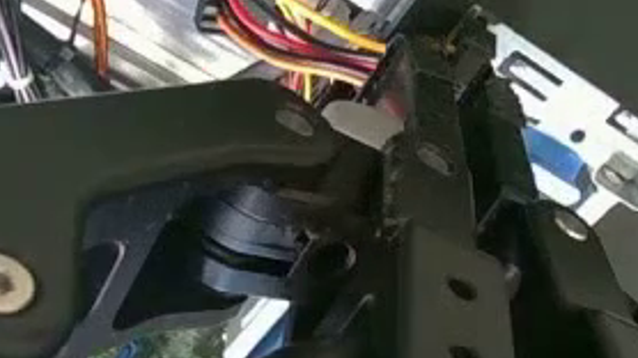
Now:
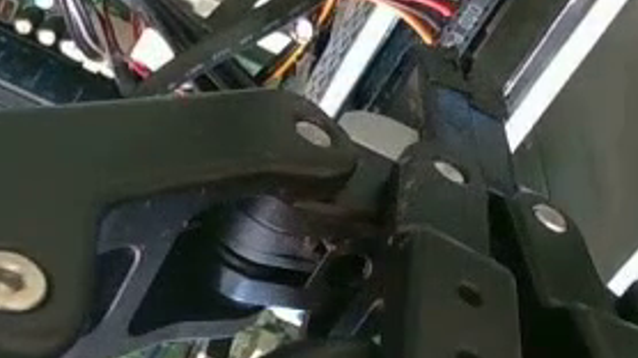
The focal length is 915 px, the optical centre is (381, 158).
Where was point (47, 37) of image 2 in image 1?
out of view
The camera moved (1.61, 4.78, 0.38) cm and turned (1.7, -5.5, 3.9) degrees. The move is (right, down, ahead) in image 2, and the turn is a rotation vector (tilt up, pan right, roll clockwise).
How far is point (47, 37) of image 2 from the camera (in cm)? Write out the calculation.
Match in image 1: out of view, so can't triangulate
Depth by eye: about 33.6 cm
